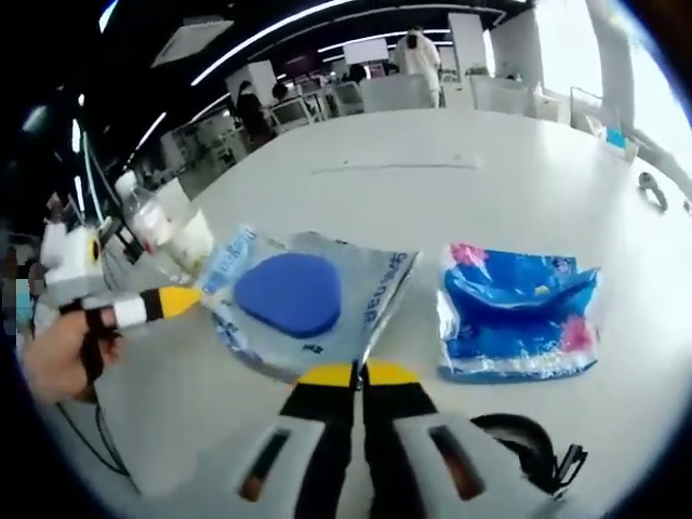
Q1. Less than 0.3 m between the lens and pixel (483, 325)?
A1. Yes.

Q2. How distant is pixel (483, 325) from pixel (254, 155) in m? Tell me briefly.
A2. Around 0.857 m.

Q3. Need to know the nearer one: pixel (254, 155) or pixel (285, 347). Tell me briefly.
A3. Closer: pixel (285, 347)

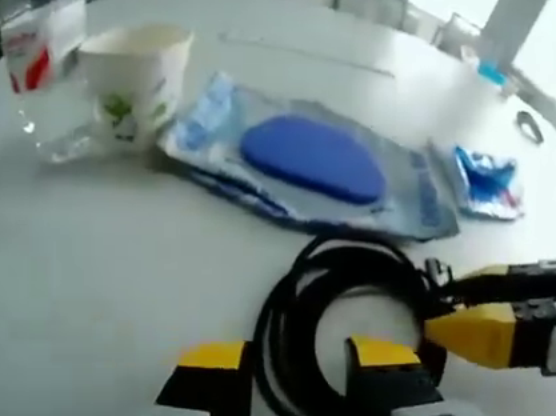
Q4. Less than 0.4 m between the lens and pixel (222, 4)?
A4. No.

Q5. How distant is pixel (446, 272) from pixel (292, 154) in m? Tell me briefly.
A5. Around 0.135 m.

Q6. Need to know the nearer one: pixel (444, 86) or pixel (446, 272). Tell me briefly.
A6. Closer: pixel (446, 272)

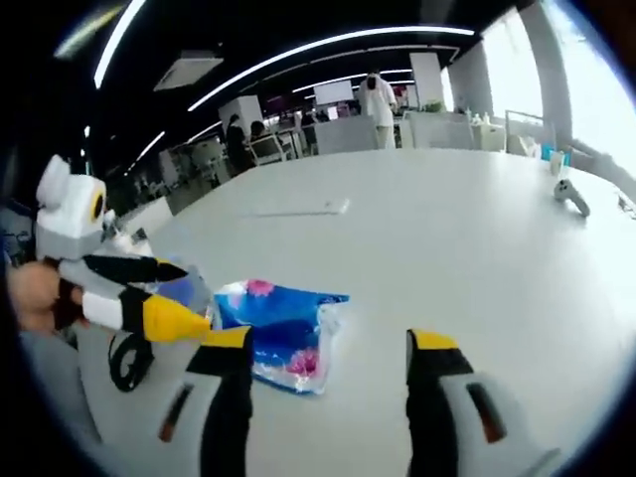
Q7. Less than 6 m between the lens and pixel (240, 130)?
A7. Yes.

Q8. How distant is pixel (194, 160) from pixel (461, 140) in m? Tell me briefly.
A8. Around 5.622 m.

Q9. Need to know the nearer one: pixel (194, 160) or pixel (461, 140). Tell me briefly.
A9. Closer: pixel (461, 140)

